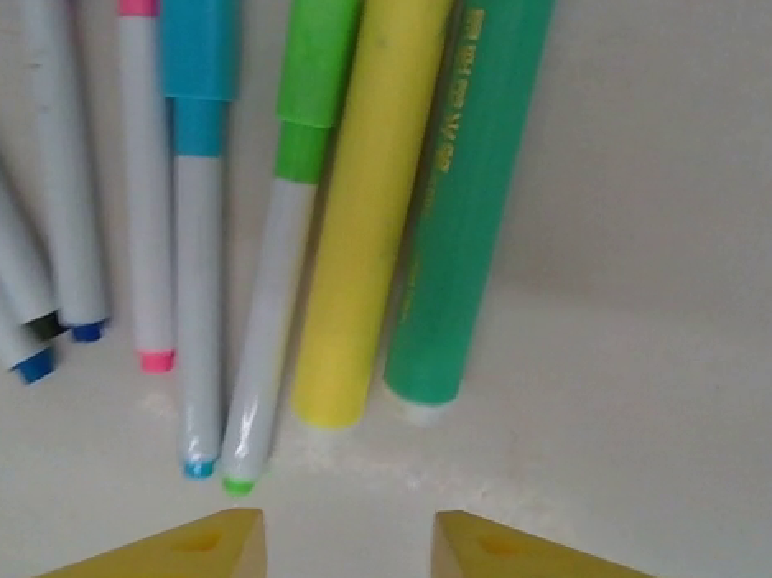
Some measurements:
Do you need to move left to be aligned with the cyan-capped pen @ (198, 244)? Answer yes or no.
yes
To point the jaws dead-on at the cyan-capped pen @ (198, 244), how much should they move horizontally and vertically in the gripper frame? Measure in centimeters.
You'd move 3.1 centimeters left and 2.5 centimeters up.
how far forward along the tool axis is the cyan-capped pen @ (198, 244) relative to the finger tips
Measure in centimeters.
About 5.5 centimeters along the axis.
